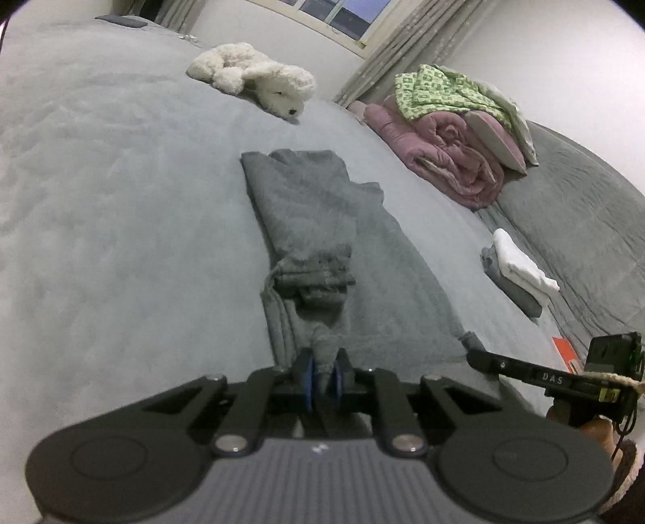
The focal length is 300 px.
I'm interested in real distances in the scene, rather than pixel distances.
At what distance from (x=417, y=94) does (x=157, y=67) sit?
1.038m

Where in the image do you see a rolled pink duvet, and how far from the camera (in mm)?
(440, 157), 1011 mm

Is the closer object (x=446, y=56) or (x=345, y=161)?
(x=345, y=161)

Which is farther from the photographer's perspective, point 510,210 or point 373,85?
point 373,85

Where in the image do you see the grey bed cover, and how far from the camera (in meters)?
(101, 222), 0.145 meters

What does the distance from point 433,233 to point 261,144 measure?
357 millimetres

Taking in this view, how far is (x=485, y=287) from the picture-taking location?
0.527 metres

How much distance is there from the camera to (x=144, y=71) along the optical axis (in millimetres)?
364

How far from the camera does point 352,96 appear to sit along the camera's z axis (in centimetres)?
206.3

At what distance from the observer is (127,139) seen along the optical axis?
8.31 inches

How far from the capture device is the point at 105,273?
0.128 meters

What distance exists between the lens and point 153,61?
16.98 inches

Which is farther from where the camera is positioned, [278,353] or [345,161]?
[345,161]

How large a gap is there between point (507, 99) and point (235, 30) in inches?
82.03

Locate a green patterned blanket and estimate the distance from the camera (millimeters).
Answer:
(440, 91), 1017 millimeters

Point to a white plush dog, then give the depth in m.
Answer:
(258,77), 0.490 m

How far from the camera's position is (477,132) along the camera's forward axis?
3.151ft

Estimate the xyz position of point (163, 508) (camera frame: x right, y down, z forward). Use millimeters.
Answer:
(-28, 40, 37)

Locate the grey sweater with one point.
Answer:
(323, 242)

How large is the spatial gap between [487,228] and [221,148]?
44.53 inches

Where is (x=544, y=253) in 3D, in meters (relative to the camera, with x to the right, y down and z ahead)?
(0.810, -0.109, 0.866)

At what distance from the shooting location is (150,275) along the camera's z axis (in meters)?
0.146
